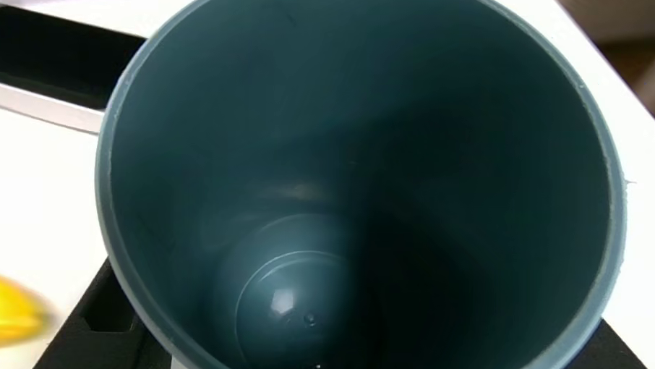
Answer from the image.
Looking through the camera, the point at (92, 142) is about 27.4 centimetres away.
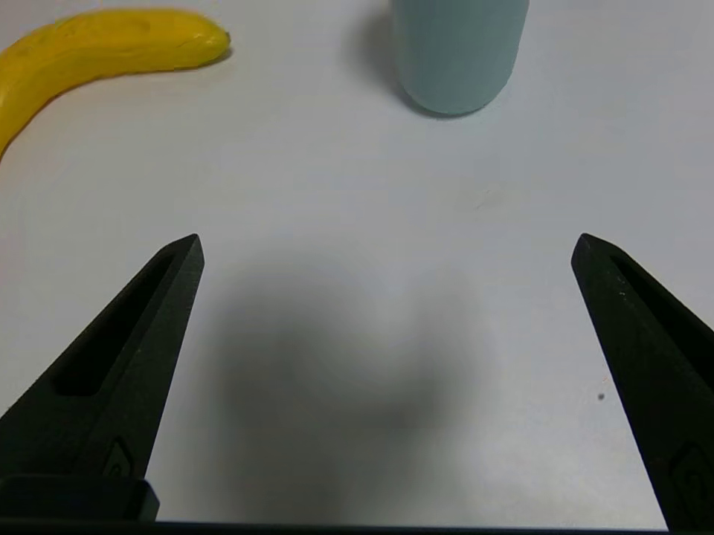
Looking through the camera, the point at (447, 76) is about 25.6 centimetres away.
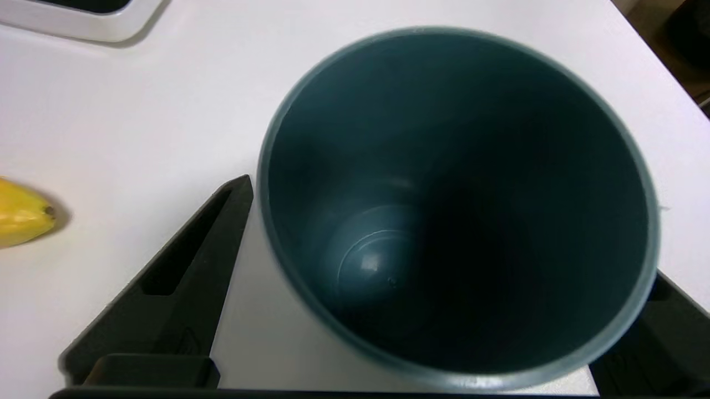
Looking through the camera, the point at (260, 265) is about 16.8 centimetres away.
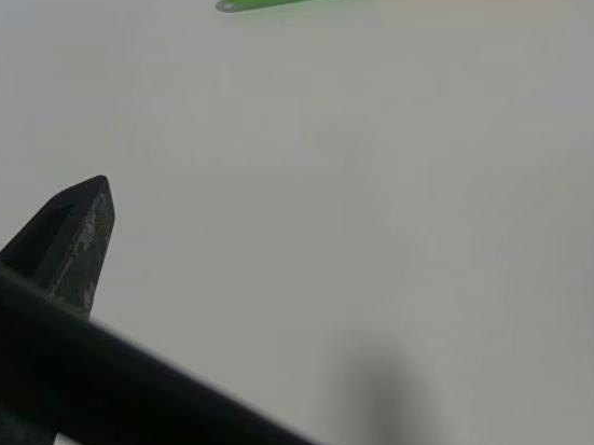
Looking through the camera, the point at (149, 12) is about 38.9 centimetres away.
